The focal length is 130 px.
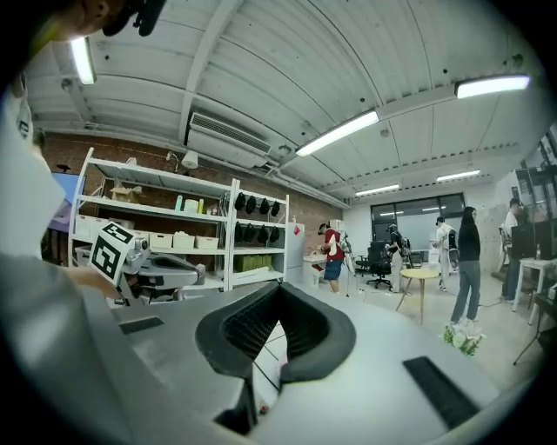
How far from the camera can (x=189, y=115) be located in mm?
1479

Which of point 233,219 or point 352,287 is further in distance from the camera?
point 352,287

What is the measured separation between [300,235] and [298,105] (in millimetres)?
2229

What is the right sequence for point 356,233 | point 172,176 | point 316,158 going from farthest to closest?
point 356,233 → point 316,158 → point 172,176

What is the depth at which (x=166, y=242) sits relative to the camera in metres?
1.222

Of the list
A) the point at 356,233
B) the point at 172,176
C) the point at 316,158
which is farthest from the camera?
the point at 356,233

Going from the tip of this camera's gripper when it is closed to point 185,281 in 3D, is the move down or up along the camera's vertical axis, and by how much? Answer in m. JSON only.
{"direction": "down", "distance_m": 0.058}

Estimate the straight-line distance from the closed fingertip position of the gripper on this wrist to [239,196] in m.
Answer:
1.803

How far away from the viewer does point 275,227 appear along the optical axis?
6.982 ft

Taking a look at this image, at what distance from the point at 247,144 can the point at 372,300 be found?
3.712m

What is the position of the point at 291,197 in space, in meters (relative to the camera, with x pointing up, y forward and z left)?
(0.559, 3.557, -0.354)

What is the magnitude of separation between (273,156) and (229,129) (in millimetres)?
1208

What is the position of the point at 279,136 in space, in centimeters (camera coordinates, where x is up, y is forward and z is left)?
(133.2, 196.2, -1.3)

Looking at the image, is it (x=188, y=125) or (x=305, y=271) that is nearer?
(x=188, y=125)

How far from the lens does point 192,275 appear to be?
20.3 cm

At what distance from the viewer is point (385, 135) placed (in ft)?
5.437

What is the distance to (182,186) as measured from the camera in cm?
167.0

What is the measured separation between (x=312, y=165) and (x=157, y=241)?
3.233 m

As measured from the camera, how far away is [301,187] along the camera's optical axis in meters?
3.350

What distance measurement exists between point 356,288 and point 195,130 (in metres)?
4.569

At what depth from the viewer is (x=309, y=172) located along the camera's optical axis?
3370 millimetres

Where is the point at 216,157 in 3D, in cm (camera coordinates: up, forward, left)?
(113.3, 221.3, 117.2)

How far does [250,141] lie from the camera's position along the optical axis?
192.6 cm

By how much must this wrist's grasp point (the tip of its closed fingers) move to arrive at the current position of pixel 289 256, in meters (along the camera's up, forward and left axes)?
(-0.662, 2.273, -0.199)

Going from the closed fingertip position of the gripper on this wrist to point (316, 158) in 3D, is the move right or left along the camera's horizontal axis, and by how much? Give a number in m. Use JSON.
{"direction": "right", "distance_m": 0.838}

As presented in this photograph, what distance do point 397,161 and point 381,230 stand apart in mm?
3071
